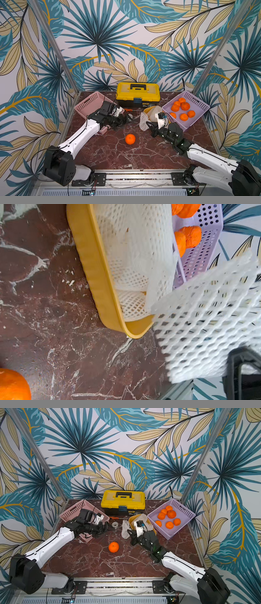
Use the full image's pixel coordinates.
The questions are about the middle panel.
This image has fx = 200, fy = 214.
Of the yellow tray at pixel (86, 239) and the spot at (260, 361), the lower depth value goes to the spot at (260, 361).
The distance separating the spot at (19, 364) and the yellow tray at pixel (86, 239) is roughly 18.0 cm.
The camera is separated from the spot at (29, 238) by 25.0 cm.
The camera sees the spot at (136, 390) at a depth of 46.9 cm.
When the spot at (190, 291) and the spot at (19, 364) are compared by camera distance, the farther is the spot at (19, 364).
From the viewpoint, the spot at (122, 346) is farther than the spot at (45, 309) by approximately 15.1 cm.
